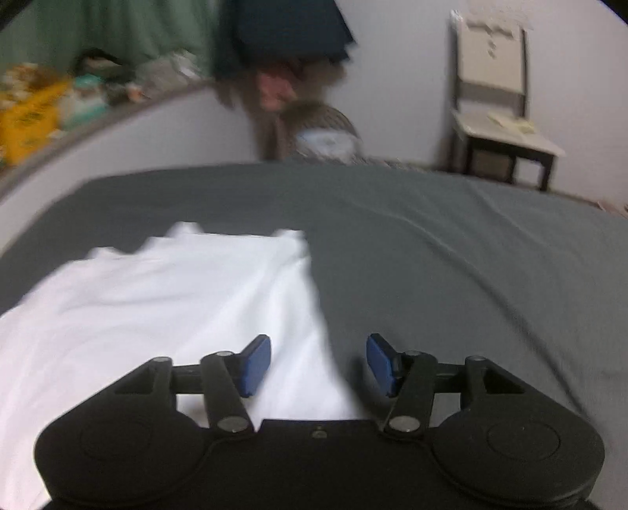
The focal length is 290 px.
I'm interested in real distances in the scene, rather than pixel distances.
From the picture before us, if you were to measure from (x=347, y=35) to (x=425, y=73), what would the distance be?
1.523 ft

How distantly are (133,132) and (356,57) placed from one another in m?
1.092

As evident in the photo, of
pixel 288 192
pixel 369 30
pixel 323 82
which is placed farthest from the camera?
pixel 323 82

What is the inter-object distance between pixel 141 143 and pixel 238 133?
495 millimetres

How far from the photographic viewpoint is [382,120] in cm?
135.7

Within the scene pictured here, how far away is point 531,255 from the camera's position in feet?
0.625

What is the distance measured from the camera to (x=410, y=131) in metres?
1.365

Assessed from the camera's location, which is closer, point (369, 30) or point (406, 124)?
point (369, 30)

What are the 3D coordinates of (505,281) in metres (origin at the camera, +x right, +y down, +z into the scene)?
(0.134, 0.005, 0.181)

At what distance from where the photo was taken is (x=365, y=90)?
1267mm

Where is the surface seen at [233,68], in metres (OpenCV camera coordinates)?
(-0.352, -0.846, 0.937)

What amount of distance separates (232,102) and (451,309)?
1.228m

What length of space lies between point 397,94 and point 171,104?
3.530ft

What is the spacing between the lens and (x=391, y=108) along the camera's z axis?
1.310 meters

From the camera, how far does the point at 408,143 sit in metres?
1.410

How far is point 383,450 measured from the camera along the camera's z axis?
0.049 meters

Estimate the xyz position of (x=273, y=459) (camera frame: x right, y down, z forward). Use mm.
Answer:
(-9, 35, 47)

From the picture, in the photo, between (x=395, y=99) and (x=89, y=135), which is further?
(x=395, y=99)

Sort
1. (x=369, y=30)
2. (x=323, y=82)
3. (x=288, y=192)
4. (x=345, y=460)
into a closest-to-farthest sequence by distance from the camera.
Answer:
(x=345, y=460), (x=288, y=192), (x=369, y=30), (x=323, y=82)

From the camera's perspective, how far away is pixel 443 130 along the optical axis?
1.324m

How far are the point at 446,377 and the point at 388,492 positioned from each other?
0.054 m

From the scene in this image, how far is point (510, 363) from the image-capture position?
0.460ft

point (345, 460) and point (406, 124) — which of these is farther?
point (406, 124)
